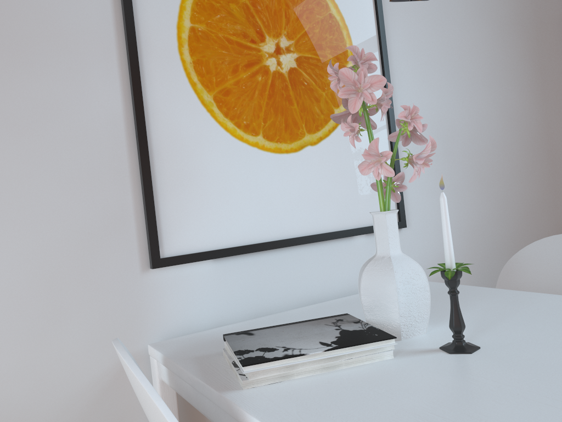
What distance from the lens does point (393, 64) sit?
5.03 feet

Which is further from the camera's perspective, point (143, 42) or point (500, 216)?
point (500, 216)

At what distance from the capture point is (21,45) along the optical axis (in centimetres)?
101

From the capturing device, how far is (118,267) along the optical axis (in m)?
1.08

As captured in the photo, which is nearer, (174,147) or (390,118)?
(174,147)

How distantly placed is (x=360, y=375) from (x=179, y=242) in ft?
1.82

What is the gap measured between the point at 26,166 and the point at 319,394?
74 centimetres

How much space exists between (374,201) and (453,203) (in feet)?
1.18

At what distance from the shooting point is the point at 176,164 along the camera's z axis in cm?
115

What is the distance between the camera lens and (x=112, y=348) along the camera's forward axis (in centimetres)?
107

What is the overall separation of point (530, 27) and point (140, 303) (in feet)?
5.90

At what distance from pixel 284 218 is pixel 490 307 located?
0.53 m

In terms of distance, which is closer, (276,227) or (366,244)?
(276,227)

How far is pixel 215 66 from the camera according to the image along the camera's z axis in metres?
1.21

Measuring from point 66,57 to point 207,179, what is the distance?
41 centimetres

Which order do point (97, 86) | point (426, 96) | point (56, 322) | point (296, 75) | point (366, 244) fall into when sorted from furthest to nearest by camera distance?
point (426, 96) → point (366, 244) → point (296, 75) → point (97, 86) → point (56, 322)

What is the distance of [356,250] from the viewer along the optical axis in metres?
1.42

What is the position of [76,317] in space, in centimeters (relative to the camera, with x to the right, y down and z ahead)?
(-40, 24, 103)

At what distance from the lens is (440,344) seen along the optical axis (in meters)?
0.85

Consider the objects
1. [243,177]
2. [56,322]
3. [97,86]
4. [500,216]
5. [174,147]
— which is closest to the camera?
[56,322]

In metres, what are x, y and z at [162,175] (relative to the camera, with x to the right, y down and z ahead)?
(-0.24, -0.07, 1.13)

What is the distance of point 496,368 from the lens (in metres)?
0.72

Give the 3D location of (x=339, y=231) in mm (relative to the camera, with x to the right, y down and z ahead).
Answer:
(207, 72, 1371)
